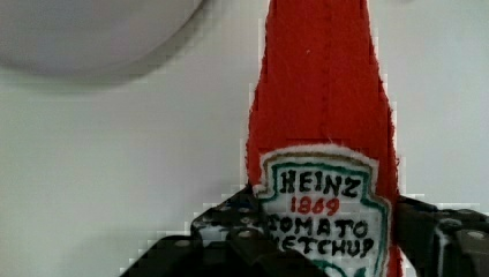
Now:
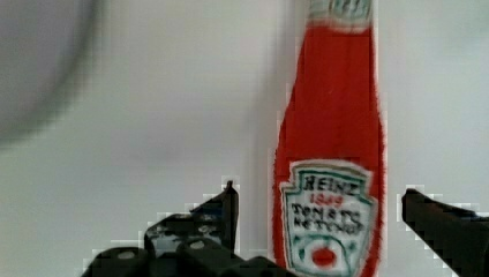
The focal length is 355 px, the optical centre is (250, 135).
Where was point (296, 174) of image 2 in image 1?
moved
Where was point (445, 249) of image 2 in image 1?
on the gripper
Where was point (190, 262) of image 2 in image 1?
on the gripper
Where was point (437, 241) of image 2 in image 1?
on the gripper
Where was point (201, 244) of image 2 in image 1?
on the gripper
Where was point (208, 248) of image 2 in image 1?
on the gripper
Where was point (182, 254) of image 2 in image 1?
on the gripper
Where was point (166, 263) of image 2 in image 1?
on the gripper
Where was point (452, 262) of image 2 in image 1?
on the gripper
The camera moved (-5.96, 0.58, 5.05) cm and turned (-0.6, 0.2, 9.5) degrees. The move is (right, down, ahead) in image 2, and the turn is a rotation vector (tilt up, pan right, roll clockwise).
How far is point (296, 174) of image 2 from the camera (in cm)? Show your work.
Match in image 1: it moved, so can't triangulate
Estimated depth: about 17.4 cm
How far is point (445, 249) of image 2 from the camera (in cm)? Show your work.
Match in image 1: it moves with the camera, so can't triangulate
Estimated depth: about 13.6 cm
